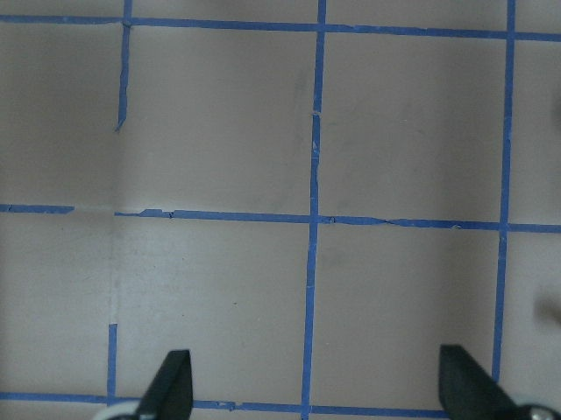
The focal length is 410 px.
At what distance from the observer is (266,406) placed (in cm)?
51.6

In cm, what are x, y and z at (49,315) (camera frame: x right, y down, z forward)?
(-29.6, 13.4, 51.7)

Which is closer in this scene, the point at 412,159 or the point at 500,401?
the point at 500,401

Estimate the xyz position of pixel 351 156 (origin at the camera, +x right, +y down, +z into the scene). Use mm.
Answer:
(86, -68, 511)

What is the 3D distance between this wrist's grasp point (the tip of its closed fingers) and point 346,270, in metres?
0.36

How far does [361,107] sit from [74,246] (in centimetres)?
40.2

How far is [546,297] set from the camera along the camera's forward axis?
511mm

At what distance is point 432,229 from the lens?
0.51 metres

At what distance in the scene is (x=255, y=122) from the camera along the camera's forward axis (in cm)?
51.1

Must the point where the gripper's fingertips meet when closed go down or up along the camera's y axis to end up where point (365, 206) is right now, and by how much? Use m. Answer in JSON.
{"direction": "up", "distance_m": 0.063}

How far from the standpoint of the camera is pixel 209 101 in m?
0.51

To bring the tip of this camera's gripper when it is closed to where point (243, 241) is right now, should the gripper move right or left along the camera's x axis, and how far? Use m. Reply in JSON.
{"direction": "left", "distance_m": 0.061}

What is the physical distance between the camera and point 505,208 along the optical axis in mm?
510

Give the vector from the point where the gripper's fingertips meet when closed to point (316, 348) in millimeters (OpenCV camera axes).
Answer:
(31, 118, 354)

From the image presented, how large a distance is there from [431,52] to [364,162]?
0.525ft

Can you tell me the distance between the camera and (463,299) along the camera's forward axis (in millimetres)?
512

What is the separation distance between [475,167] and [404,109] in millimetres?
115

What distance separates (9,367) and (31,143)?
0.29 meters

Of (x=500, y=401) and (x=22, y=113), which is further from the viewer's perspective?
(x=22, y=113)

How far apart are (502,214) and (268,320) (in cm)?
32.2

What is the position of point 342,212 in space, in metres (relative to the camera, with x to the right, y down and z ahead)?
(0.075, 0.003, 0.512)

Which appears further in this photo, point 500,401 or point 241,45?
point 241,45

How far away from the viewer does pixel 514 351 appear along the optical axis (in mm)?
512

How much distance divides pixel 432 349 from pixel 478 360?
59mm

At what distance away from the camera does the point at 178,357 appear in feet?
0.45
